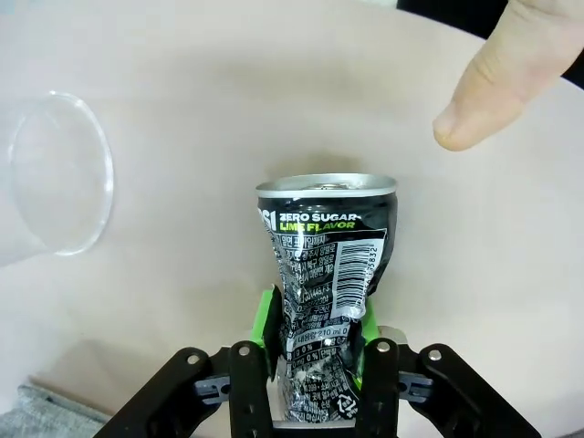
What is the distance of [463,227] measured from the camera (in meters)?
0.150

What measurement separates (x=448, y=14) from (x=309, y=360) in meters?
0.169

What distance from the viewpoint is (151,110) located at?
0.140m

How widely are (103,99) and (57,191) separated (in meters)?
0.058

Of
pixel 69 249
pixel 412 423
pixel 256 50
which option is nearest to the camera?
pixel 256 50

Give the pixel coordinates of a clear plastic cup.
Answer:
[57,174]

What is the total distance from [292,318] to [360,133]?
0.276 feet

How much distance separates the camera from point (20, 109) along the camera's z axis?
0.138m

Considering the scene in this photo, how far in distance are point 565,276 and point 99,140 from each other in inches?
10.92

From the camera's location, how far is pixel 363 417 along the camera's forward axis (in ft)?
0.245

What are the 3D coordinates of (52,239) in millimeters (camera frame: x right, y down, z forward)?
(-143, 9, 157)

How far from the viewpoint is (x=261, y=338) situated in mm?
115

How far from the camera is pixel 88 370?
0.587 ft

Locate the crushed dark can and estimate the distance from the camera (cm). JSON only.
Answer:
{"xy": [330, 239], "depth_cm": 10.8}

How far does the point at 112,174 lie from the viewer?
148mm

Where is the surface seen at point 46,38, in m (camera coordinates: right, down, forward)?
(-0.144, -0.108, 0.129)

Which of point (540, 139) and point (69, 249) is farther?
point (69, 249)

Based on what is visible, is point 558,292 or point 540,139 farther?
point 558,292

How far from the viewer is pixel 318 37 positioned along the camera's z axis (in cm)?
13.1
